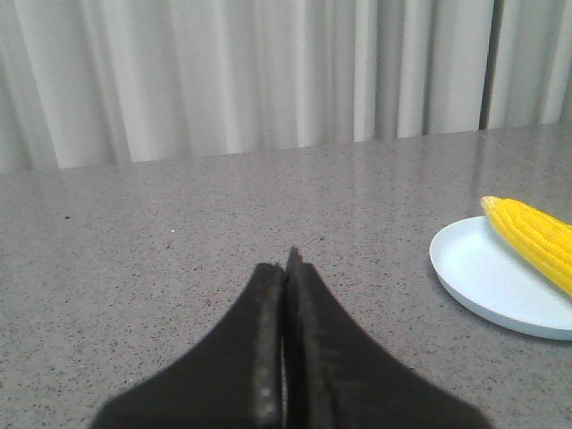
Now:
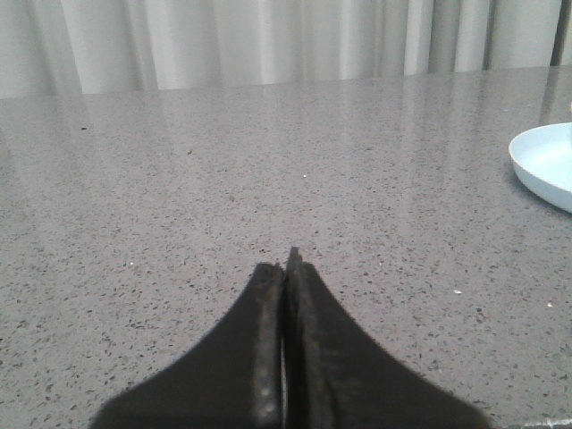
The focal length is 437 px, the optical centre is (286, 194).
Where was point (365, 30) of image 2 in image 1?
[319, 106]
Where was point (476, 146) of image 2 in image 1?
[409, 235]
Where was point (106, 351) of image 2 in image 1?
out of view
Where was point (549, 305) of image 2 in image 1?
hidden
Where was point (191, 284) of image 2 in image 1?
hidden
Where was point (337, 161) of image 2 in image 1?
hidden
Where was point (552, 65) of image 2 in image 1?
[480, 129]
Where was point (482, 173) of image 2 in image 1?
[410, 268]
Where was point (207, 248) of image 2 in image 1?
hidden
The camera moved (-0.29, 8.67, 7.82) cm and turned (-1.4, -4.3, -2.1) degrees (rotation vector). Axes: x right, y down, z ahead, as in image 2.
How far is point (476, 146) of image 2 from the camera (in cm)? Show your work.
In image 1: (409, 235)
Lens distortion: small
Corrected for the turn = (409, 235) rotated by (1.4, 4.3, 2.1) degrees = (443, 230)
Parallax in y = 230 - 146 = 84 px
Pixels from centre = 230 - 194 = 36 px
Depth = (focal length · move down - pixels from centre · move ahead) / parallax = (437 · 8.67 - 36 · 7.82) / 84 = (3788.79 - 281.52) / 84 = 3507.27 / 84 = 41.8 cm
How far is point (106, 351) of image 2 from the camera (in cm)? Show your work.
In image 1: out of view, so can't triangulate
Estimated depth ≈ 20.9 cm
